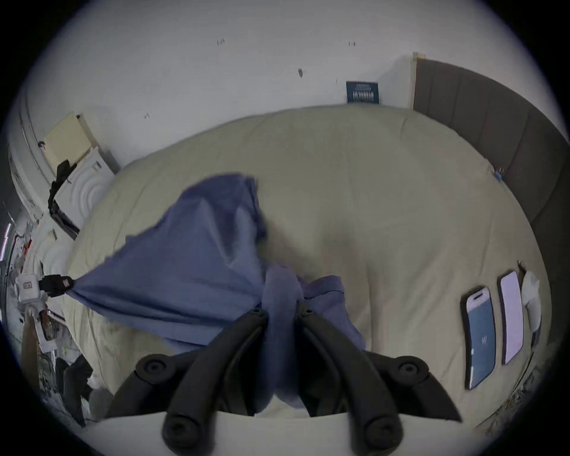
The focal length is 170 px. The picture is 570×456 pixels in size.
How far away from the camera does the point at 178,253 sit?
0.239 meters

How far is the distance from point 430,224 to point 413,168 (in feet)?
0.490

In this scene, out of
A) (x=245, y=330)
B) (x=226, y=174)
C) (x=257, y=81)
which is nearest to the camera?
(x=245, y=330)

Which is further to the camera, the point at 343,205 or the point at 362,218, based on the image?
the point at 343,205

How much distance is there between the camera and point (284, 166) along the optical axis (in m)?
0.352

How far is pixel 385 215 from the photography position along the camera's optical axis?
232 mm

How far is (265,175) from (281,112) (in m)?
0.557

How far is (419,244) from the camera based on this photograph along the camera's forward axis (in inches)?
7.55

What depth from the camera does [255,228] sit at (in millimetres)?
244

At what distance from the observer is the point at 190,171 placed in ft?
1.469

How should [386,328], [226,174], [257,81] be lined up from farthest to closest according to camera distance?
[257,81] → [226,174] → [386,328]

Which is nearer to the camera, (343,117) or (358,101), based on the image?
(343,117)

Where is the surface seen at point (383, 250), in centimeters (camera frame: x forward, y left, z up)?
(20.2, -13.3, -3.0)

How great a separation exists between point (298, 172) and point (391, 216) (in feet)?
0.647

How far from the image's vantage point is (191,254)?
0.231m

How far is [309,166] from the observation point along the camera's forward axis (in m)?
0.336

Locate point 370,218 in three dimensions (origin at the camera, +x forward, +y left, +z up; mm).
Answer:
(234, -129, 14)

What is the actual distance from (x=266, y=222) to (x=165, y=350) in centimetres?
25.6

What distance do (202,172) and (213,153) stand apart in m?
0.112

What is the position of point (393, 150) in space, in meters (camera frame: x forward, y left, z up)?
(0.327, -0.264, 0.189)

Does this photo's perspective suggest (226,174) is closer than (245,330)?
No

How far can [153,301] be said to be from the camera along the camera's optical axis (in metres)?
0.196

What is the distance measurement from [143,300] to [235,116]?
0.930 metres
